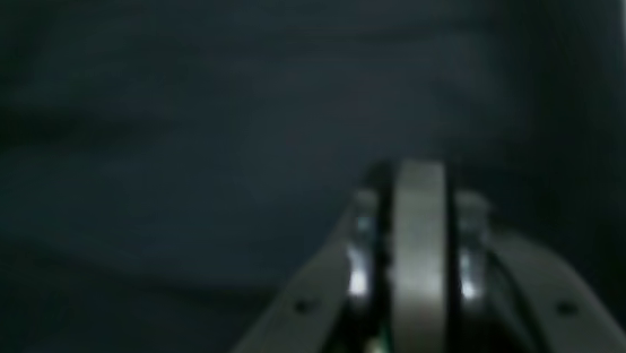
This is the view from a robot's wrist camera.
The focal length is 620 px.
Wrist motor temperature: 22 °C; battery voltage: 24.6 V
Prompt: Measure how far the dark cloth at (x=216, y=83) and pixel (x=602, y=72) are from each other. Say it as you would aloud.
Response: twelve centimetres

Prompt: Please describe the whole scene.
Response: The photo is dark and blurry, with a grey mechanical gripper coming in from the bottom, right of centre. Behind it, a dark, creased surface that looks like cloth fills most of the view. A paler strip shows at the upper right edge.

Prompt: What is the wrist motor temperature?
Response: 22 °C

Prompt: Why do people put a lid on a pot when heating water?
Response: A lid keeps heat and steam in, so the water boils sooner.

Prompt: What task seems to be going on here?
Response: The gripper may be about to handle some fabric, though the photo is too dark and blurry to be sure.

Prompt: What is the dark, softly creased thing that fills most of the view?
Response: It looks like a piece of dark cloth.

